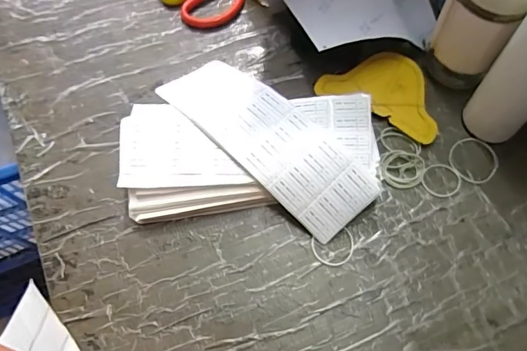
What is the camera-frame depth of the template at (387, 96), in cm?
48.6
